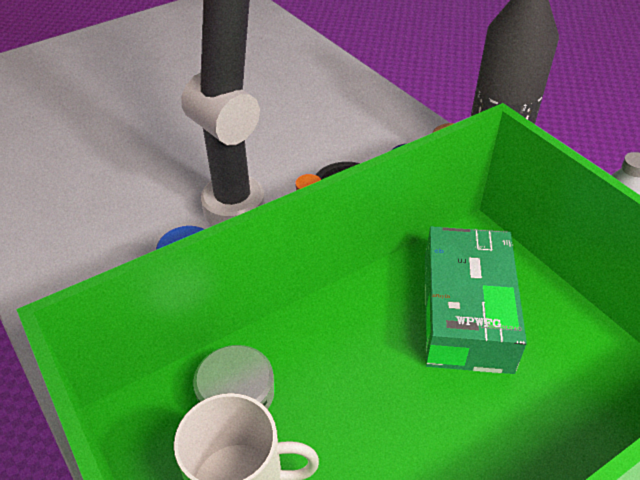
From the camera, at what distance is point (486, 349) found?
69.6 centimetres

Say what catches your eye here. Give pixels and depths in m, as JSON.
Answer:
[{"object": "can", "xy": [235, 374], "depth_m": 0.686}, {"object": "box", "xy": [472, 301], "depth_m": 0.720}]

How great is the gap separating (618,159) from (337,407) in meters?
1.655

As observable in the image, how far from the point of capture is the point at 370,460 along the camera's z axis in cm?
65.4

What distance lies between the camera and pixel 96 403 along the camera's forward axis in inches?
27.62

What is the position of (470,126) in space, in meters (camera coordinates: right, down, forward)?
(0.182, -0.137, 0.777)

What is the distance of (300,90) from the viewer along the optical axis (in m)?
1.137

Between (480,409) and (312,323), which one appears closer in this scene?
(480,409)

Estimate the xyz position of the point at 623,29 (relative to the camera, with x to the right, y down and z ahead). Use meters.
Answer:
(1.222, -0.847, 2.587)

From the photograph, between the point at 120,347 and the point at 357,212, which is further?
the point at 357,212

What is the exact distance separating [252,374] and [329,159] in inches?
16.65

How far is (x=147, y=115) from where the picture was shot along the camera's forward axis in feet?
3.563

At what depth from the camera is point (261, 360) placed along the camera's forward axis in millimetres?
698

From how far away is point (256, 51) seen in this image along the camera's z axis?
1232mm

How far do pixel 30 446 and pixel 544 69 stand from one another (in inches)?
48.37

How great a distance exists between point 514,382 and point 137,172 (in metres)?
0.620

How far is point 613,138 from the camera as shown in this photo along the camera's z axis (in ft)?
6.833

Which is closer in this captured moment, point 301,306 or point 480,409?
point 480,409
